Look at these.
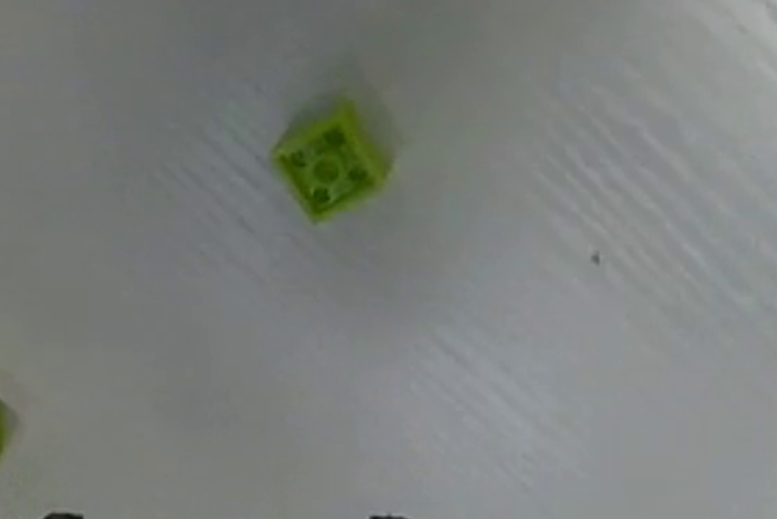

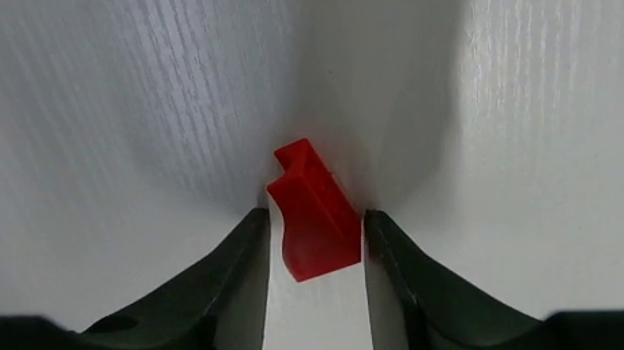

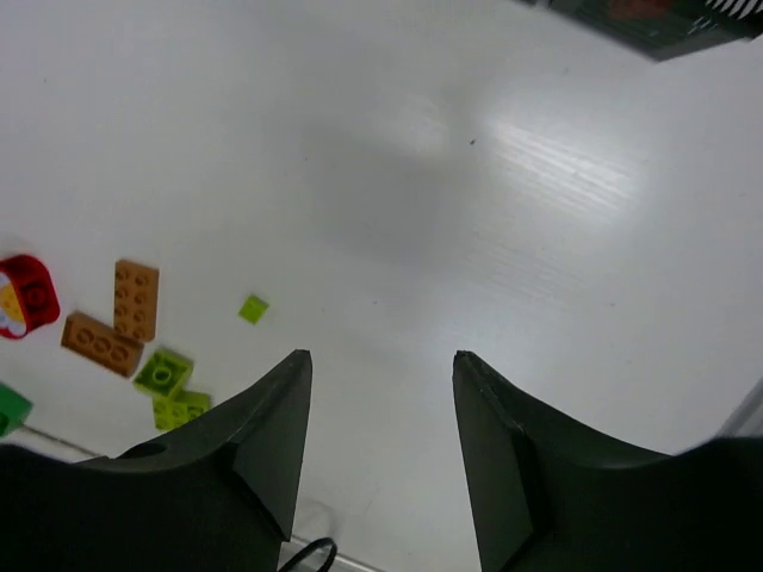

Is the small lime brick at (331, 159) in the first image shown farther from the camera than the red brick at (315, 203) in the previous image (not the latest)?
Yes.

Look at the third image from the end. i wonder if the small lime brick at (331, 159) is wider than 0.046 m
No.

